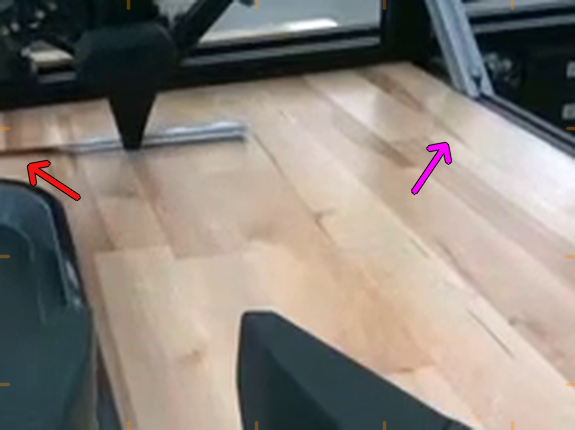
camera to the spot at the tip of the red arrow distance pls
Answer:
~58.1cm
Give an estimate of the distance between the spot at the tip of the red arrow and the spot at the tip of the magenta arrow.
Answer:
~28.4cm
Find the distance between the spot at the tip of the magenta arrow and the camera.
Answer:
~62.8cm
